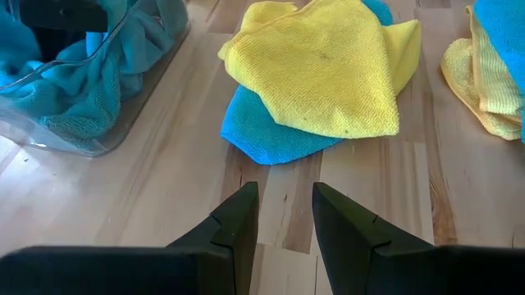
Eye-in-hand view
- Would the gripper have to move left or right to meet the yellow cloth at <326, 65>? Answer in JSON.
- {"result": "right"}
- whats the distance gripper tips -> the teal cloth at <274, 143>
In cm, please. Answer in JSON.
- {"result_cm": 11.6}
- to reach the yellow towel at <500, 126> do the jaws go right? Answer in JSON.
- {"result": true}
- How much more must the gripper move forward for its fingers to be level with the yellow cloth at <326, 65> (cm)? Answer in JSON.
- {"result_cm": 15.4}
